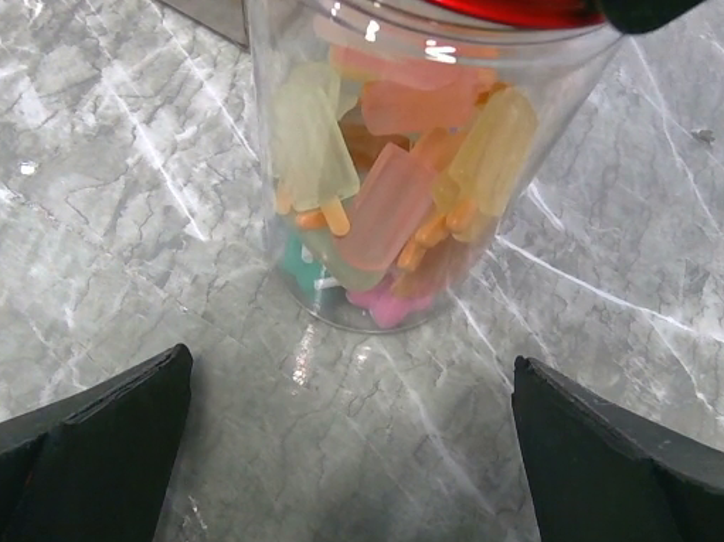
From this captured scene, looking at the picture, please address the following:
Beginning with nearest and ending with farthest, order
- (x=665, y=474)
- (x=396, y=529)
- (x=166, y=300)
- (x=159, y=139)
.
1. (x=665, y=474)
2. (x=396, y=529)
3. (x=166, y=300)
4. (x=159, y=139)

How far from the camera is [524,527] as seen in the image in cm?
14.6

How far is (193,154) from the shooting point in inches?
7.31

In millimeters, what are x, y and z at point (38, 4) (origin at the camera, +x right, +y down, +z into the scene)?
(-116, -96, 206)

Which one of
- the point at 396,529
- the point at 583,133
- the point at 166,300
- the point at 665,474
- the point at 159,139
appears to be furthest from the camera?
the point at 583,133

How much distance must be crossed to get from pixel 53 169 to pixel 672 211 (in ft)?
0.695

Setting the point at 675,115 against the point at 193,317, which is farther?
the point at 675,115

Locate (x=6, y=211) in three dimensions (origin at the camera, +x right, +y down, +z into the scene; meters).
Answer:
(-0.107, -0.018, 0.169)

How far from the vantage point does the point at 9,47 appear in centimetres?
19.6

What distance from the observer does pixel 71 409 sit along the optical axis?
100mm

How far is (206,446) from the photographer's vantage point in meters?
0.146

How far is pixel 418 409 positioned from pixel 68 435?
9.4 centimetres

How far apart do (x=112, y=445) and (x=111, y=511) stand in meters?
0.013

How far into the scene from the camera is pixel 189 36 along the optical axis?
0.682 ft

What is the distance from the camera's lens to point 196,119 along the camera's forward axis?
0.192 metres

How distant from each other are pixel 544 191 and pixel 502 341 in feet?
0.199

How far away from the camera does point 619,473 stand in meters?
0.084

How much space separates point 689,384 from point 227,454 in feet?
0.468

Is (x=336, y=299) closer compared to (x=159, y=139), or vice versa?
(x=336, y=299)

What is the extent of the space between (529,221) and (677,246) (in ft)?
0.182

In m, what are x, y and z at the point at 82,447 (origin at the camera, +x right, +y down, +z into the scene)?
(-0.048, 0.030, 0.094)

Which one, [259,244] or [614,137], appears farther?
[614,137]

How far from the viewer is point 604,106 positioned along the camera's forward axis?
0.219m
